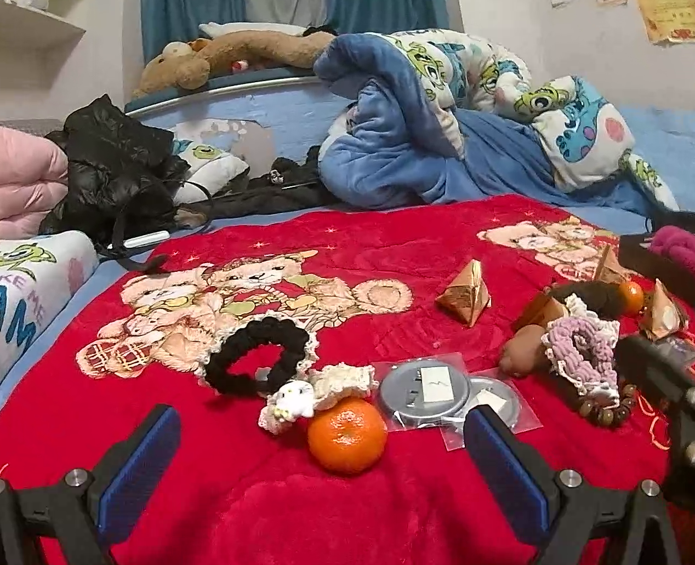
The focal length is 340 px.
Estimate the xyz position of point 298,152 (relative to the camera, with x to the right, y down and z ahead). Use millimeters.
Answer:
(-182, -510, 1234)

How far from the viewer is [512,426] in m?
0.163

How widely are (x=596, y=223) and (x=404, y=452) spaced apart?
77.2 cm

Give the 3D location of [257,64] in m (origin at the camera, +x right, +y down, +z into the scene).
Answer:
(-0.334, -0.875, 1.097)

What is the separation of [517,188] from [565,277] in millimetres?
598

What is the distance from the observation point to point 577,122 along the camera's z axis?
0.767m

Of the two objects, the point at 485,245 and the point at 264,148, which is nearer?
the point at 485,245

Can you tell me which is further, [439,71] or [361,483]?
[439,71]

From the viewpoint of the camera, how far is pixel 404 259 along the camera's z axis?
452 mm

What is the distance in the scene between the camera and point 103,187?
0.653m

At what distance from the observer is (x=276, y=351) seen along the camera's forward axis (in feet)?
0.827

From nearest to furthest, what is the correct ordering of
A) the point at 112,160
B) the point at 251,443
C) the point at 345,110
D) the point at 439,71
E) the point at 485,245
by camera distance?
the point at 251,443 < the point at 485,245 < the point at 112,160 < the point at 439,71 < the point at 345,110

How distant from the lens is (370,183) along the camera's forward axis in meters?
0.807

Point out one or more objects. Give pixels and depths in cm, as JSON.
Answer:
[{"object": "gold foil pyramid packet", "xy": [464, 295], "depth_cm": 28.6}, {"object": "red fuzzy blanket", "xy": [322, 546], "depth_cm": 10.9}, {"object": "small round orange tangerine", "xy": [347, 443], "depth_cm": 14.4}]

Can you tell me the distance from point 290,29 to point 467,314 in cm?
160.1

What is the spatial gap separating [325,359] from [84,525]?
20.6 cm

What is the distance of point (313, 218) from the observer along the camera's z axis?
0.654 meters

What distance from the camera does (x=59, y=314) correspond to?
359mm
